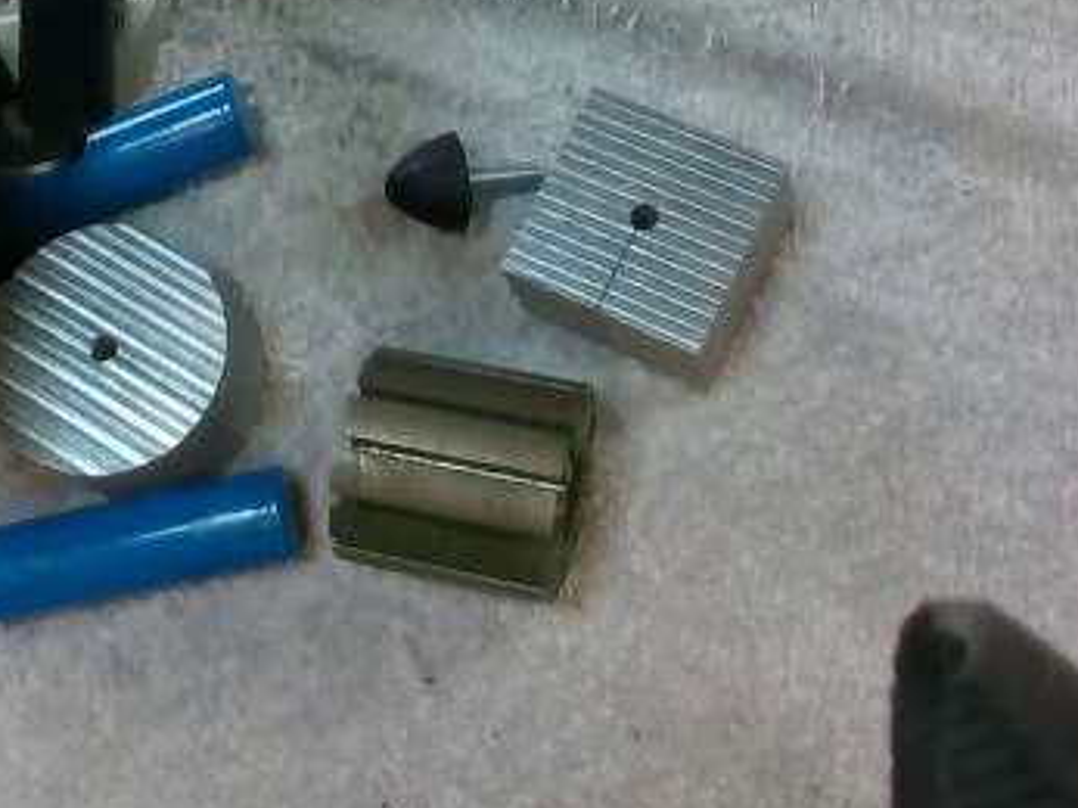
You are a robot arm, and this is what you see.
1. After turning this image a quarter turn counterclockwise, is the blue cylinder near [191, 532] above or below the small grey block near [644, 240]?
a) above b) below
b) below
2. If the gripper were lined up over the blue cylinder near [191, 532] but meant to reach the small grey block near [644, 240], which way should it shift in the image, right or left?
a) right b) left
a) right
